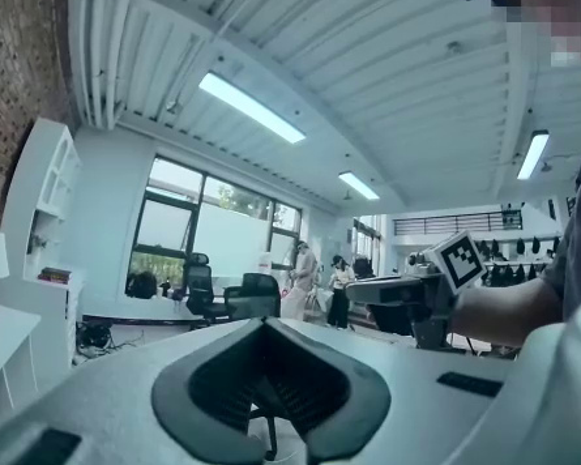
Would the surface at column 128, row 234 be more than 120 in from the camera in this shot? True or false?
False

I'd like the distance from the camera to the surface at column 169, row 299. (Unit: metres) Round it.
2.50

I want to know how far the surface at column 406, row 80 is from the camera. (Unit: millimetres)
1481

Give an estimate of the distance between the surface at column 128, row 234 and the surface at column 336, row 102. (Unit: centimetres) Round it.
304

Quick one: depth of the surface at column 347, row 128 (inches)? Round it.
90

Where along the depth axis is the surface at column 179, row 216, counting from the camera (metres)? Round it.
2.94

